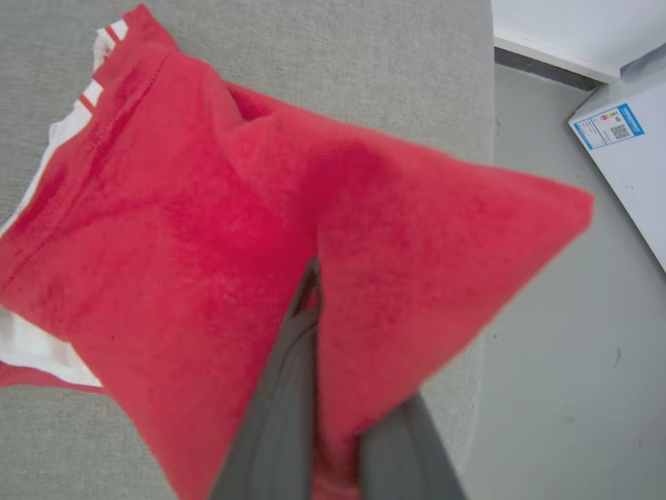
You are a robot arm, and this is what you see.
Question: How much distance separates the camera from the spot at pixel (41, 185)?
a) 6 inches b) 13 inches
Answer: a)

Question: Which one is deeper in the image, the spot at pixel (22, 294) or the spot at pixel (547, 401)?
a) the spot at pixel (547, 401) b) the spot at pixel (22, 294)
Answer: a)

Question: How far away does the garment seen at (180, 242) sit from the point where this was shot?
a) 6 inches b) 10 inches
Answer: a)

